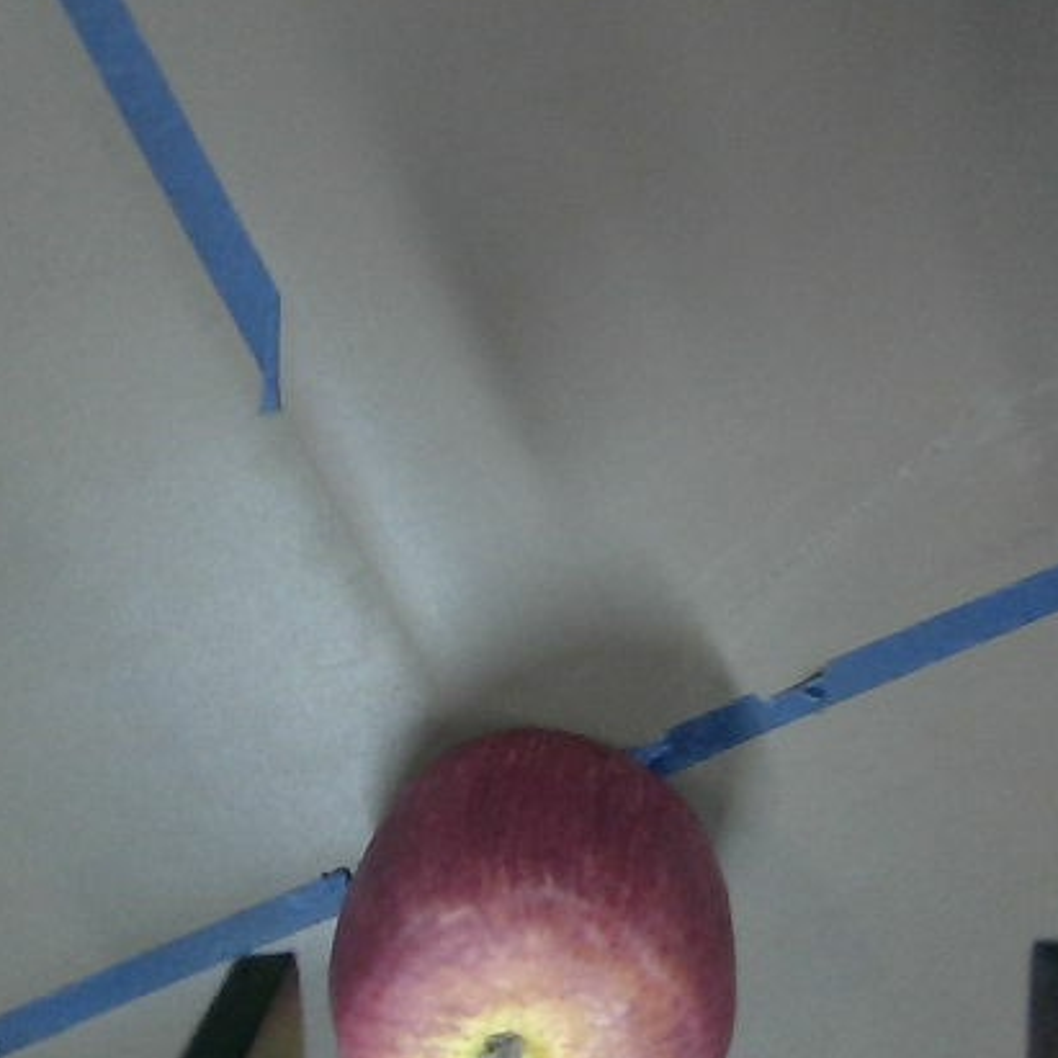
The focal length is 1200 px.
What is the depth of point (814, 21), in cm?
18.8
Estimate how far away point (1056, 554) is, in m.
0.22
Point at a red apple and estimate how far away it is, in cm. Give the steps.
Location: (531, 966)
Opposite edges: (335, 946), (732, 946)
Apparent size = 732 - 335 = 397 px
Real size ≈ 6.4 cm
Distance = focal length · real size / apparent size = 1200 · 6.4 / 397 = 19.3 cm
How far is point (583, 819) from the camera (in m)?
0.19
